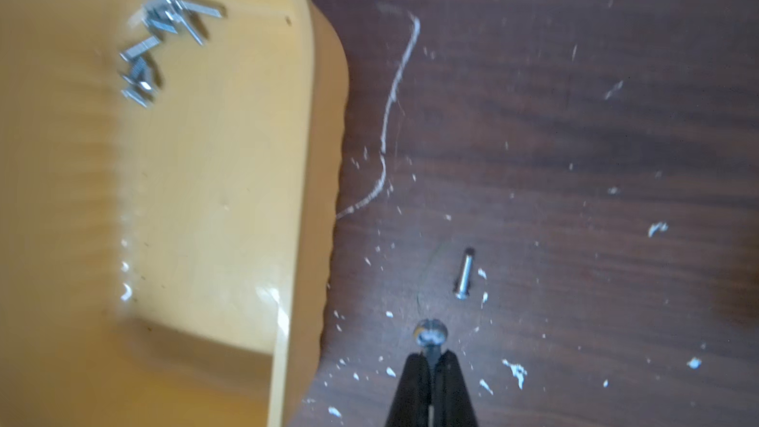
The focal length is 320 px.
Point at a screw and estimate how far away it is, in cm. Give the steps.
Location: (460, 288)
Endpoints: (460, 299), (467, 248)
Apparent size = sqrt((467 - 460)**2 + (299 - 248)**2) = 51 px
Actual size ~ 2.8 cm
Depth = focal length * actual size / apparent size = 320 * 2.8 / 51 = 17.6 cm
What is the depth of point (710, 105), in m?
0.159
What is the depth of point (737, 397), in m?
0.174
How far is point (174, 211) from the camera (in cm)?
20.4
